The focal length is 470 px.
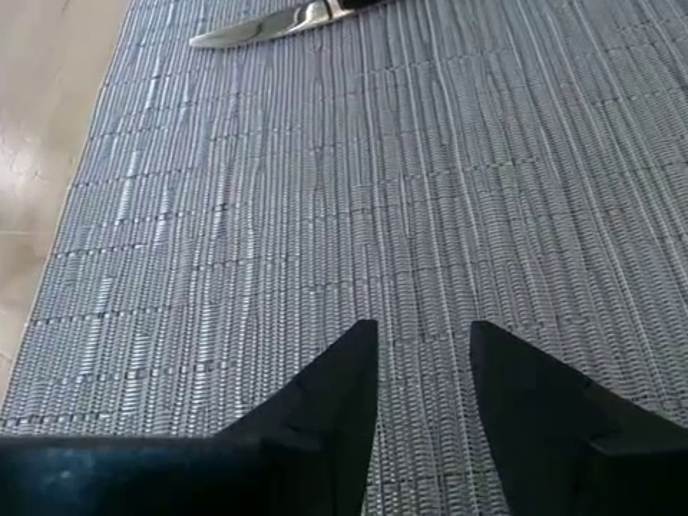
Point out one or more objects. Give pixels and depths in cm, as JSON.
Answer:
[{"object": "silver blade", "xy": [268, 22], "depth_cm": 20.5}]

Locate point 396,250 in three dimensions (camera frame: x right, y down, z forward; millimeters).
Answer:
(16, -2, 137)

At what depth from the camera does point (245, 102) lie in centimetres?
18.3

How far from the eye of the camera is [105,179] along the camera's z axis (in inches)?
6.97

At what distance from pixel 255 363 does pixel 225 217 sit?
5.3 centimetres

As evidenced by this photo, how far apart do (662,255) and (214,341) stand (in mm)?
126

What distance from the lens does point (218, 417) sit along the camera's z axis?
0.123 m

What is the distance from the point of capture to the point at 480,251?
0.430 ft

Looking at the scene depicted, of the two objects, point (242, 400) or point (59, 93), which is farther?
point (59, 93)

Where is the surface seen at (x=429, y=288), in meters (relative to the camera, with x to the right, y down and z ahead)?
(0.024, 0.009, 0.129)

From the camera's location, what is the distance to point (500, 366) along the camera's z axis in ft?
0.267

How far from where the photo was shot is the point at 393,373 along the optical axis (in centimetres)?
12.0

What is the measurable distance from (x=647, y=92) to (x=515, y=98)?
4.3 centimetres

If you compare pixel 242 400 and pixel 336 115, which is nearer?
pixel 242 400

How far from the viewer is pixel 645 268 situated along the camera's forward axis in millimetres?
117

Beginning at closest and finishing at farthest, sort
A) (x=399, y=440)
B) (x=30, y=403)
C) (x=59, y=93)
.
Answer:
1. (x=399, y=440)
2. (x=30, y=403)
3. (x=59, y=93)

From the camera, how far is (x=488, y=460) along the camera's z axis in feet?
0.344

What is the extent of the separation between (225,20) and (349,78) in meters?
0.076
